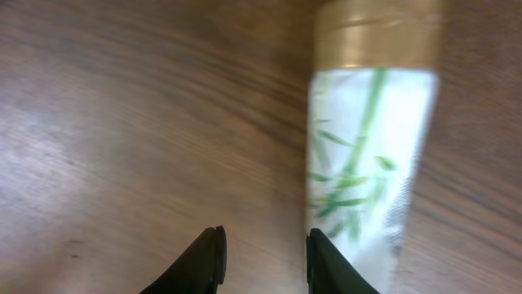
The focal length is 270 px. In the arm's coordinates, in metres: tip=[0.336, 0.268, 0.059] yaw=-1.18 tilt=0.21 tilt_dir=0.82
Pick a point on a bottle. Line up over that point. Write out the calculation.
Bottle: pixel (373, 89)
Where the gripper would land: (269, 179)
Gap right in the picture ≈ 0.041 m
Gap up in the picture ≈ 0.053 m
Picture right, in the arm's axes = (cos(yaw), sin(yaw)) = (cos(-1.18), sin(-1.18)) = (0.381, -0.925)
Picture up, in the arm's axes = (-sin(yaw), cos(yaw)) = (0.925, 0.381)
Move = gap right × picture right + gap up × picture up = 0.041 × (0.381, -0.925) + 0.053 × (0.925, 0.381) = (0.065, -0.018) m
Target = tip + move = (0.336, 0.268) + (0.065, -0.018) = (0.401, 0.250) m
Length of the move = √(0.065² + (-0.018)²) = 0.067 m
Lined up already (within 0.02 m)? 0.067 ≥ 0.02, so no
